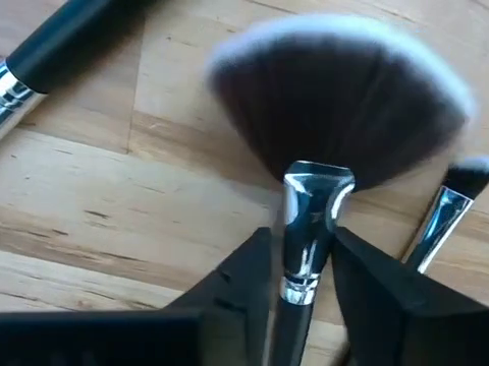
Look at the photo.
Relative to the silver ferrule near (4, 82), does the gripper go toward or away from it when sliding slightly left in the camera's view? Toward
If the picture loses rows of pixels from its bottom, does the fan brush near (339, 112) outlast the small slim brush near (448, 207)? Yes
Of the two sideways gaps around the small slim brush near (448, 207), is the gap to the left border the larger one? Yes
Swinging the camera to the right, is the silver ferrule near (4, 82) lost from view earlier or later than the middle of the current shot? Earlier
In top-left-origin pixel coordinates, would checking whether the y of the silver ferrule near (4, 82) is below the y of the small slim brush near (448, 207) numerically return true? Yes
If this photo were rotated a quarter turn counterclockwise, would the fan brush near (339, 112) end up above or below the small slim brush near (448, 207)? Below
